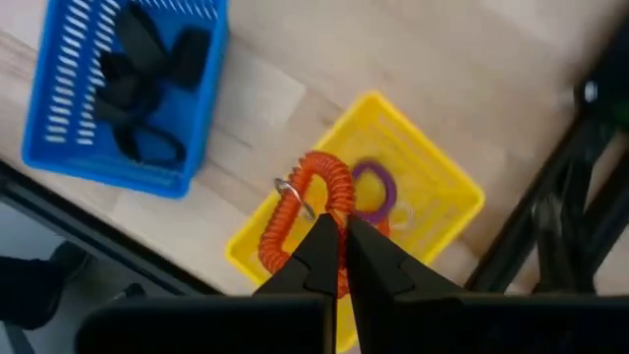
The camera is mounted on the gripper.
[request] Could you estimate how far the yellow basket near <431, 187> is from the camera?
(A) 499mm
(B) 267mm
[reply] (B) 267mm
[request] Quick one: depth of the spot at <218, 25>?
(A) 96mm
(B) 210mm
[reply] (B) 210mm
[request] Where along the depth axis is the spot at <102, 219>, counting from the camera?
(A) 1352mm
(B) 795mm
(C) 467mm
(D) 275mm
[reply] (D) 275mm
[request] Report the point-to-point distance between the spot at <405, 176> and the spot at <512, 60>.
(A) 136mm
(B) 196mm
(C) 95mm
(D) 66mm
[reply] (A) 136mm
